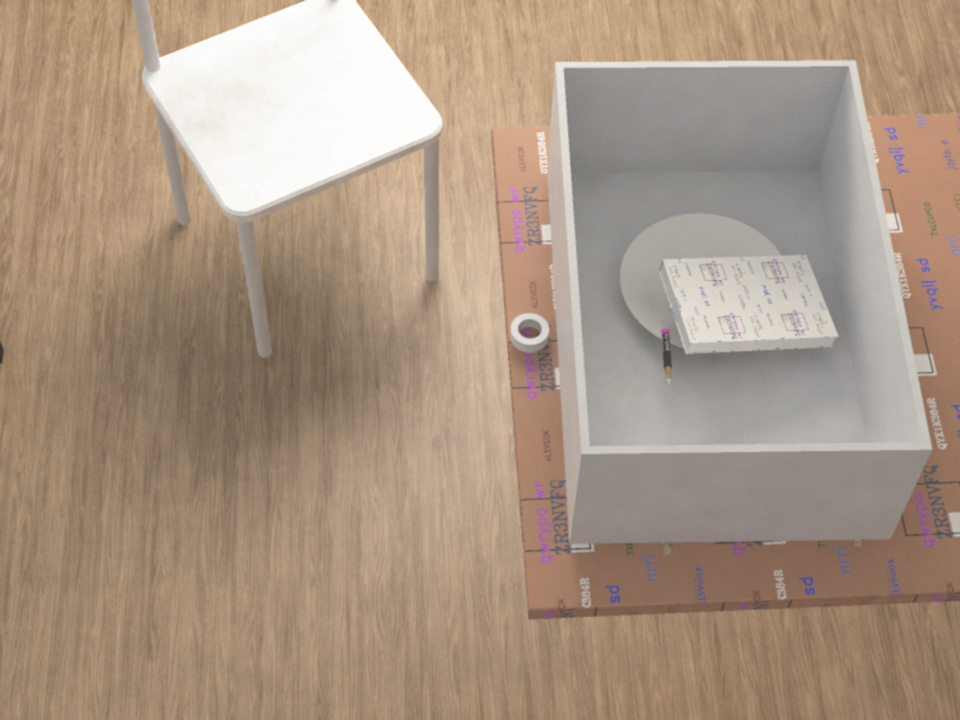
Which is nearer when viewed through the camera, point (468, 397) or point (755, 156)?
point (755, 156)

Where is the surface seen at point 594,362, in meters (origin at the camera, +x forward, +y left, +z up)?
(2.271, -0.151, -0.003)

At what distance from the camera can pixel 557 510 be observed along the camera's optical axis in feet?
7.057

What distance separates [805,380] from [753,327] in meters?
0.107

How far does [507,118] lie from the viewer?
12.309ft

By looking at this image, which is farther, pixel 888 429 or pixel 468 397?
pixel 468 397

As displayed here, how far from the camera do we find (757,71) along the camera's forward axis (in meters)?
2.282

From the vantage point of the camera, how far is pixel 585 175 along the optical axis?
8.028ft

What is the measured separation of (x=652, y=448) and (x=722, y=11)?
221.9 cm

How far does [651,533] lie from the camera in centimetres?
210.8

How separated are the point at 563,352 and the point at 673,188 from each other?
380 mm

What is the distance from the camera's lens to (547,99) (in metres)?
3.784

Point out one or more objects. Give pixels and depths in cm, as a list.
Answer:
- book (746, 303): 225.0 cm

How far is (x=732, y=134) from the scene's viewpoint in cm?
238.8

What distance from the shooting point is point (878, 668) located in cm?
305.4

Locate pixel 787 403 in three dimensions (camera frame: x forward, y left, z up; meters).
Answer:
(2.241, -0.401, -0.057)

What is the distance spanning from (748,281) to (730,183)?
0.224 meters
